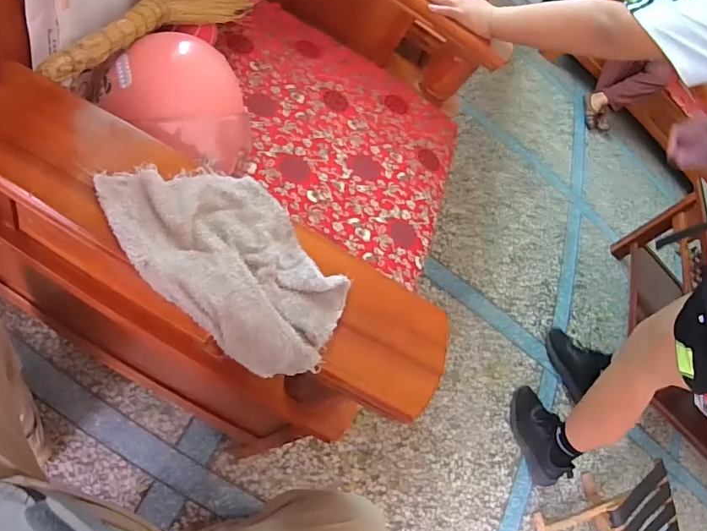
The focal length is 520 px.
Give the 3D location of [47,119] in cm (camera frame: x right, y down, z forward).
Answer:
(-27.6, -14.0, 40.5)

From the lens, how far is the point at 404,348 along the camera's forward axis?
1.635ft

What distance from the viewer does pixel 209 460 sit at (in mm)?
910

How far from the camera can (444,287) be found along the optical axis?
4.520 feet

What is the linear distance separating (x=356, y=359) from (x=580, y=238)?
4.987 ft

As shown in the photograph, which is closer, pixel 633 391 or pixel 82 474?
pixel 82 474

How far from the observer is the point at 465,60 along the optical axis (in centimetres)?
90.7

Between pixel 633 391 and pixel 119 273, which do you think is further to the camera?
pixel 633 391

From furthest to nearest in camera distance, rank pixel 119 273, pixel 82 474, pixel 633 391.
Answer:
pixel 633 391 → pixel 82 474 → pixel 119 273

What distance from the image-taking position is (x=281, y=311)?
1.428ft

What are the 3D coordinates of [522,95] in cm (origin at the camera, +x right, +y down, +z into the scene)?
(70.6, -68.8, 197.0)

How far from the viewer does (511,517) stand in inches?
44.38

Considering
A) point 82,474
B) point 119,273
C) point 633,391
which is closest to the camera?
point 119,273

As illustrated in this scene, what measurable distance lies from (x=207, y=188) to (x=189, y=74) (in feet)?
0.77

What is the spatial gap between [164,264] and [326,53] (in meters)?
0.66

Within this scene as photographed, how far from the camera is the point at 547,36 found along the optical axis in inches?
30.39

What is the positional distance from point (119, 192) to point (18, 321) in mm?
632

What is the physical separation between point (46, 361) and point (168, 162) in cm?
61.8

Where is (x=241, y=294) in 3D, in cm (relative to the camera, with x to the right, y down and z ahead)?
(-9.1, 2.3, 41.7)

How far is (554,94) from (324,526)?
208.7cm

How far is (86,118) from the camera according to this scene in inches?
16.93

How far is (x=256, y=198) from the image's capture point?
18.91 inches
